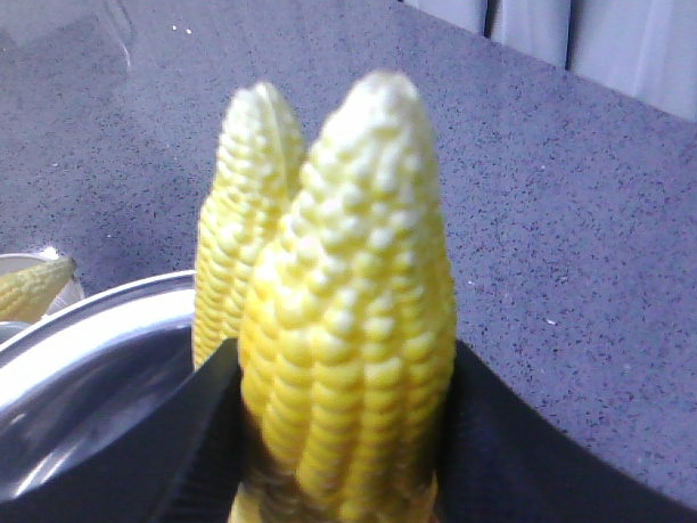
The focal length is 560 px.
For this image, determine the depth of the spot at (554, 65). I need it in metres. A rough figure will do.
Approximately 0.46 metres
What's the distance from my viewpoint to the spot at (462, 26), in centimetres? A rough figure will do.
Approximately 53 centimetres
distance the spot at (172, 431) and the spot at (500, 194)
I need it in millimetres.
Approximately 349 millimetres
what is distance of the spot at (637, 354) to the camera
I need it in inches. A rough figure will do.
Approximately 12 inches
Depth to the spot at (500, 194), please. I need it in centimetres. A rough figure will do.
Approximately 40 centimetres
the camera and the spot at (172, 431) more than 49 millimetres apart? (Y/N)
Y
